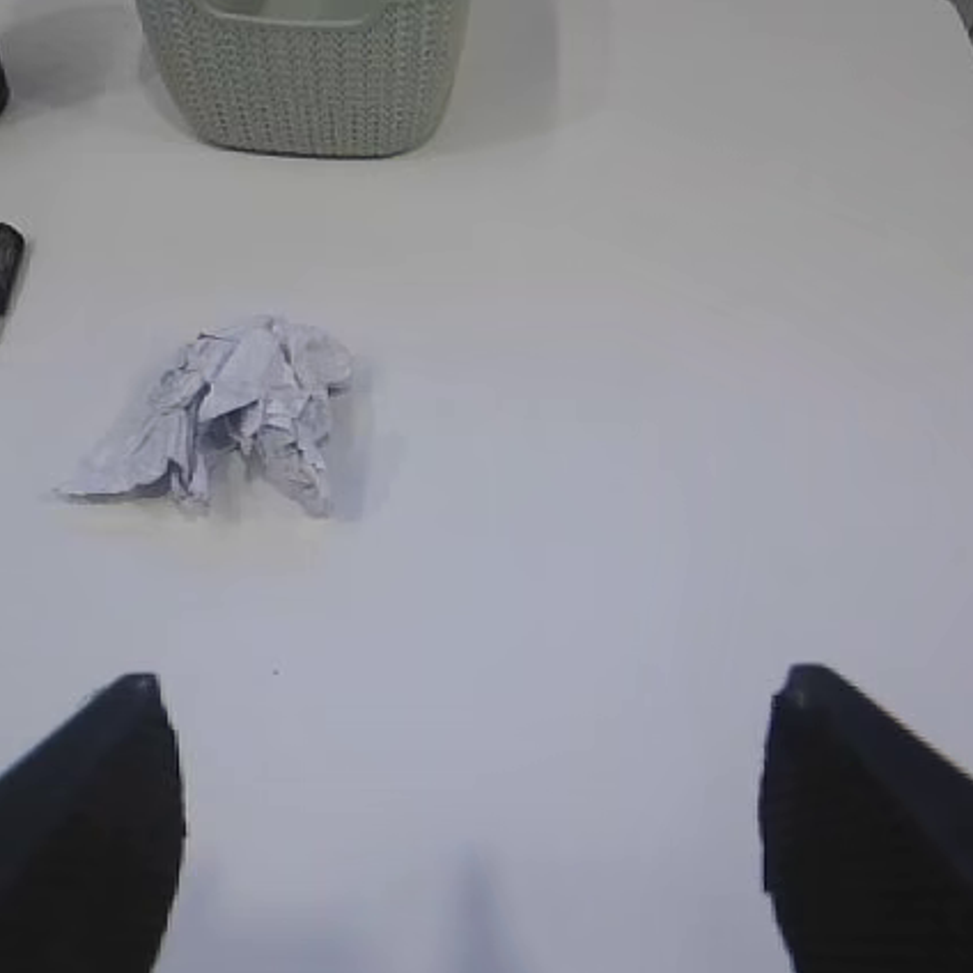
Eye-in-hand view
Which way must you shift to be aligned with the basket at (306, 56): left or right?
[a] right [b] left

b

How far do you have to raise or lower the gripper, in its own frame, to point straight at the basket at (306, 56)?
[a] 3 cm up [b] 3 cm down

a

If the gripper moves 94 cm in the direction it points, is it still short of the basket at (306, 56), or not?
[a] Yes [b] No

b

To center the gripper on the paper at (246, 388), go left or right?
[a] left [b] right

a

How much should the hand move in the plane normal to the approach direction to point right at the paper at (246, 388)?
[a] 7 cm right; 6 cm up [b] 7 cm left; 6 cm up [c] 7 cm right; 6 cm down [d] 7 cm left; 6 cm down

d

